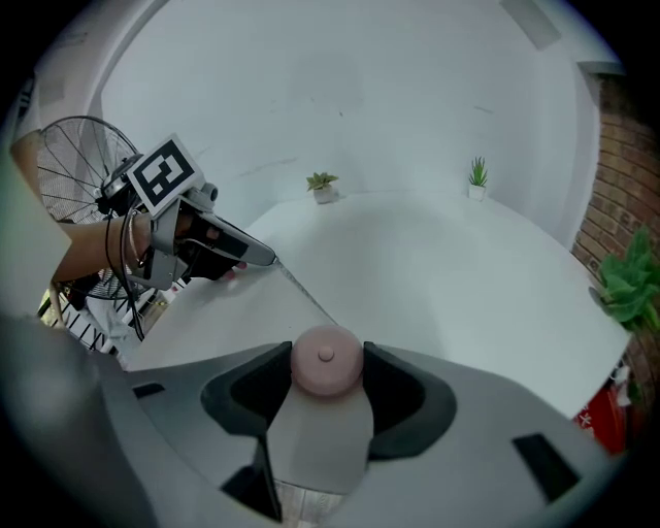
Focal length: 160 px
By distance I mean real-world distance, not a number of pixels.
The Euclidean distance from the spot at 455,216 to the spot at 338,151 measures 0.375 m.
The real-world distance between the spot at 287,125 and the spot at 324,225 is approximately 0.381 m.
The distance from the camera to the spot at 287,125 is 0.375 m.
The camera sees the spot at 391,149 at a depth of 0.388 m.
